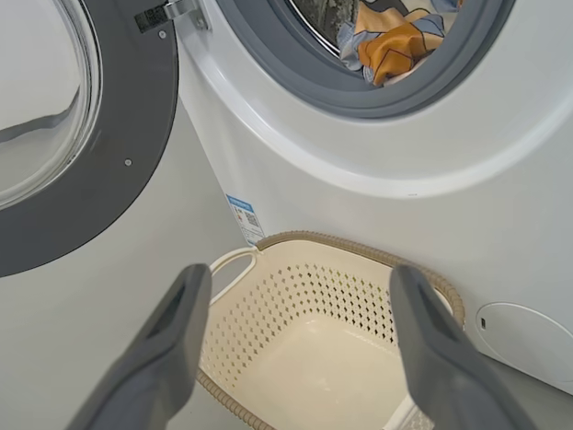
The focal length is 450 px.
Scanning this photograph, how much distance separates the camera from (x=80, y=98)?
0.465 meters

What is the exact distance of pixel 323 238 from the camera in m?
0.539

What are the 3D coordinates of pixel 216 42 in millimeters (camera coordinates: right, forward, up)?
(-78, 502, 194)

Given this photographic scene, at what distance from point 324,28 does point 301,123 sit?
0.351 feet

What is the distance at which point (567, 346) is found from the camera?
0.375 meters

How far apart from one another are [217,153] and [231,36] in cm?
18.7

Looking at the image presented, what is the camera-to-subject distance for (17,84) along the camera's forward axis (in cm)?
43.9

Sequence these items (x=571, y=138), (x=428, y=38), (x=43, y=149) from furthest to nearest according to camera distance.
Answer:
1. (x=43, y=149)
2. (x=428, y=38)
3. (x=571, y=138)

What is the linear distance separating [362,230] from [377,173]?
76 millimetres

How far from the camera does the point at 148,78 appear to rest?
490mm

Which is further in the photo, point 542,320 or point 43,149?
point 43,149

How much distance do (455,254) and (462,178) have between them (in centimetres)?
8.3

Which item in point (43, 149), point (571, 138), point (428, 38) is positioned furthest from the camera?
point (43, 149)

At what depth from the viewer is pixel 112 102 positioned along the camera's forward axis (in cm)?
48.0

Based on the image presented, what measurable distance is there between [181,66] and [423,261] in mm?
366

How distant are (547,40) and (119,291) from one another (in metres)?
0.717

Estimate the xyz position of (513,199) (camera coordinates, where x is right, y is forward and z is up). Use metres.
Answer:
(0.166, 0.327, 0.011)

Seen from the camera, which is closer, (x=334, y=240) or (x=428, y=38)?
(x=428, y=38)

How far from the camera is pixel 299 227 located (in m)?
0.586

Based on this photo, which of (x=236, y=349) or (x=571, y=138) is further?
(x=236, y=349)

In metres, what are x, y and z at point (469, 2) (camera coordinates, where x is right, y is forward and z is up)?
(0.116, 0.279, 0.135)

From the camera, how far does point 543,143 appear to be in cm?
28.5

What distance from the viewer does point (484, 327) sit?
17.29 inches
